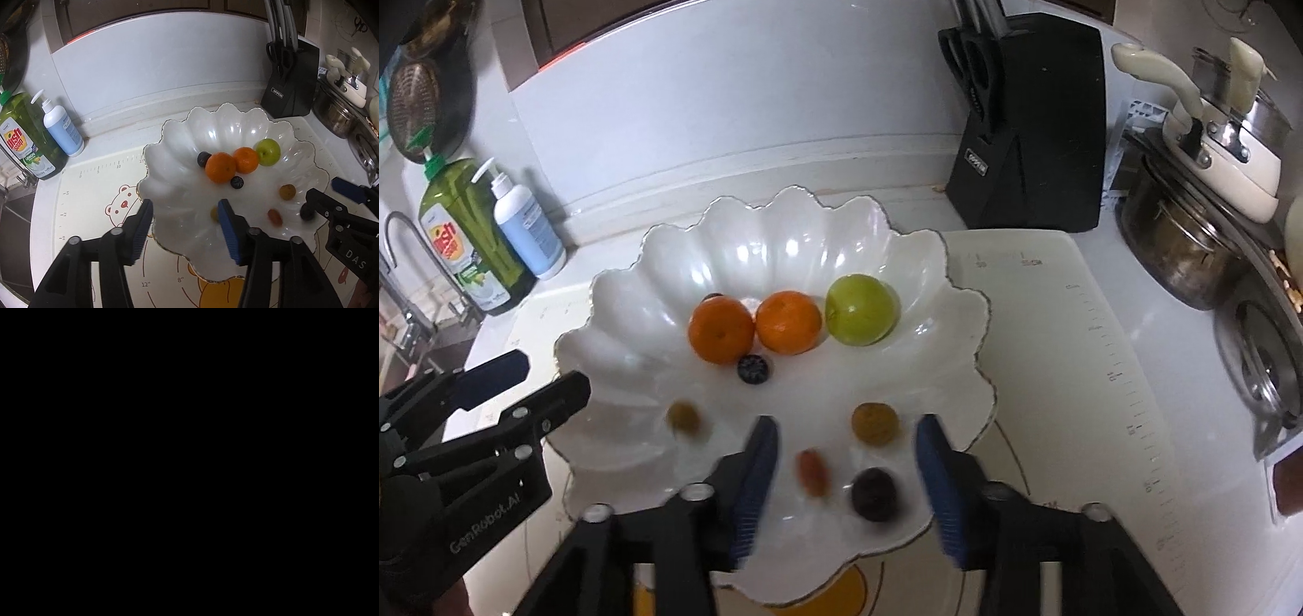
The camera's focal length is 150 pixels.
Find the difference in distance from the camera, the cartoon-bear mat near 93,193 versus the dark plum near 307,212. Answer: by 0.085 metres
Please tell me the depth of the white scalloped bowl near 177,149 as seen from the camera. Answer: The camera is 0.252 metres from the white scalloped bowl near 177,149.
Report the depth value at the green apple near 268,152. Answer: The green apple near 268,152 sits about 0.228 metres away.
